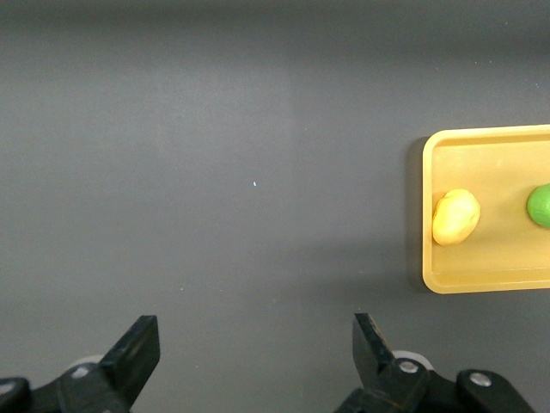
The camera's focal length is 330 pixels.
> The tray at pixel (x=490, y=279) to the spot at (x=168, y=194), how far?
I get 55.7 cm.
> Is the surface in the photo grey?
Yes, it is.
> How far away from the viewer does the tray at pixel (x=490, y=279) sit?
The camera is 55.6 cm from the tray at pixel (x=490, y=279).
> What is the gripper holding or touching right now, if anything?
Nothing
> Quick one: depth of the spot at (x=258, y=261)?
Close to 56.7 cm.
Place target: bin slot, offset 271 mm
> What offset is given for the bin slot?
The offset given for the bin slot is 271 mm.
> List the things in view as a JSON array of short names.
["yellow tray", "yellow lemon-like object", "green lime-like object", "black gripper fingers", "grey surface"]
